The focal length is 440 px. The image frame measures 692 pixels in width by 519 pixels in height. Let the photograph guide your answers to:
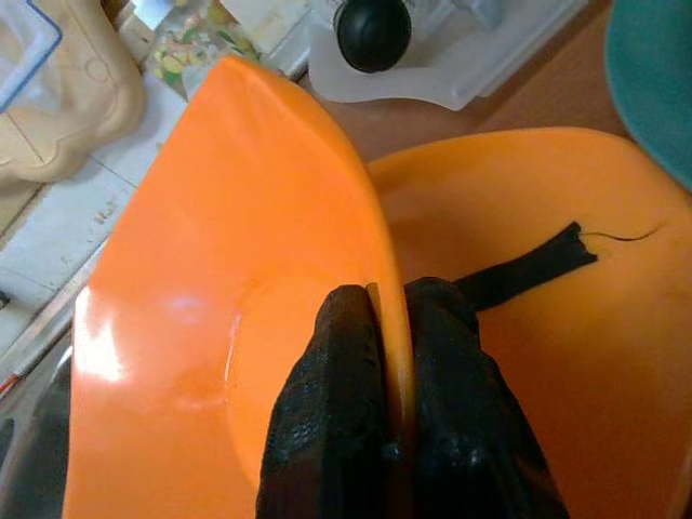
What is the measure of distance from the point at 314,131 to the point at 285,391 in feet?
0.19

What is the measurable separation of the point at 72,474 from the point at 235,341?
8.9cm

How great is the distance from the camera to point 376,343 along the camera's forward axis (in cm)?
7.2

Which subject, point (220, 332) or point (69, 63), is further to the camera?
point (69, 63)

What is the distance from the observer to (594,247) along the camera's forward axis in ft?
0.42

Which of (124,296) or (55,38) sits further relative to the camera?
(55,38)

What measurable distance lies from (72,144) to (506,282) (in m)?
0.49

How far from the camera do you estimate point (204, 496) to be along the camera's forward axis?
0.18 m

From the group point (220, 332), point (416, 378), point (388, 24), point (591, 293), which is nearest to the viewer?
point (416, 378)

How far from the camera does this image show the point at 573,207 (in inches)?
5.35

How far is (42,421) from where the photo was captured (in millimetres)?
472

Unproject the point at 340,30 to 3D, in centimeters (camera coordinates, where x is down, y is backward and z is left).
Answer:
(-13.9, -26.7, 0.3)

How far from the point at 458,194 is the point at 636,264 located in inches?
2.37

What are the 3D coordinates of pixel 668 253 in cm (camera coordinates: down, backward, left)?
(-0.1, -11.6, -8.7)

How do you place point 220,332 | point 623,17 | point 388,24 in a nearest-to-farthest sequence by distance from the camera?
point 623,17
point 220,332
point 388,24

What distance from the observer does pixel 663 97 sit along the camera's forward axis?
126 mm

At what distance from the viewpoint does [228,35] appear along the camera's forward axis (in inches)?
13.75

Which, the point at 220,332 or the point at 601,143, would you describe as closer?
the point at 601,143

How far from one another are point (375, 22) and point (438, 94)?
0.07 m

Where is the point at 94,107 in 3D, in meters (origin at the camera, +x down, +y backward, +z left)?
(-0.155, -0.450, 0.260)

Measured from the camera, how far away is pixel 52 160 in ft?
1.54

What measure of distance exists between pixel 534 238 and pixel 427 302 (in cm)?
7.9

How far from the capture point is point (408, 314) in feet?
0.25
